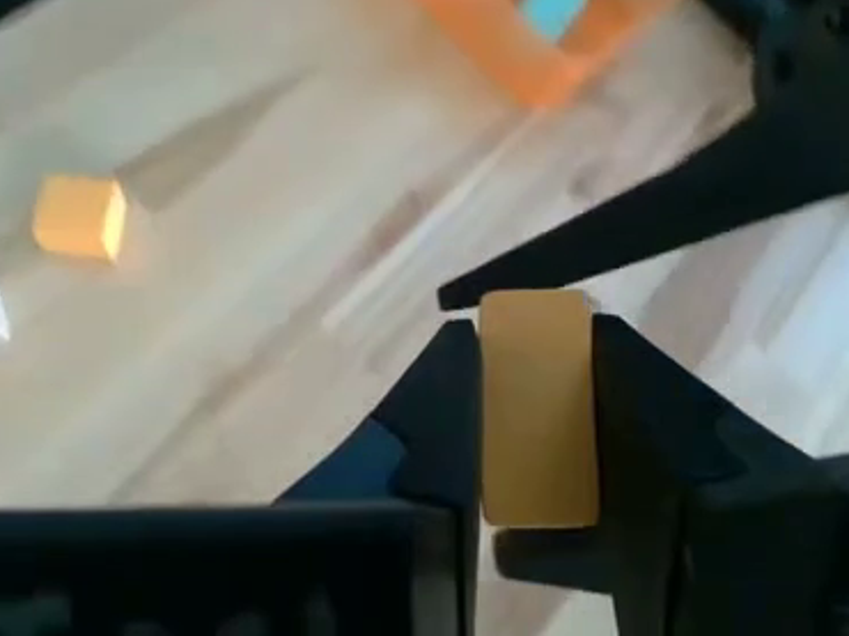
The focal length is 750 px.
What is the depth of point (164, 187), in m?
0.369
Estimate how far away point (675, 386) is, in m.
0.080
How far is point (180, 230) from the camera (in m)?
0.363
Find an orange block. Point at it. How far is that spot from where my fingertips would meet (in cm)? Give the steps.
Where the fingertips would meet: pixel (523, 351), depth ≈ 10.9 cm
Orange block: pixel (81, 210), depth ≈ 32.8 cm
Ahead = object depth - fingertip depth = 32.8 - 10.9 = 21.9 cm
Right of the fingertips ≈ -17.5 cm
Down from the fingertips ≈ -2.5 cm
Distance = √(ahead² + right² + down²) = √(21.9² + (-17.5)² + (-2.5)²) = 28.1 cm
